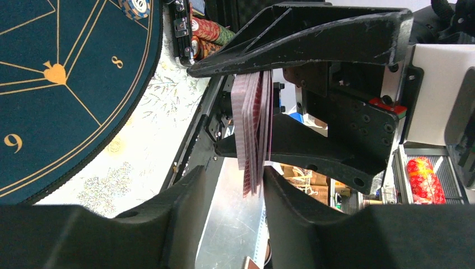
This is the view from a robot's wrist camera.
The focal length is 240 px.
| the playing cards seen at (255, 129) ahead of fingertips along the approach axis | 0.8 cm |
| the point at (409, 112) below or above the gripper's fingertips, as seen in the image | Above |
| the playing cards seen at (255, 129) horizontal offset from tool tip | Right 1.1 cm |
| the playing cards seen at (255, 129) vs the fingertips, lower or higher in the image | Higher |
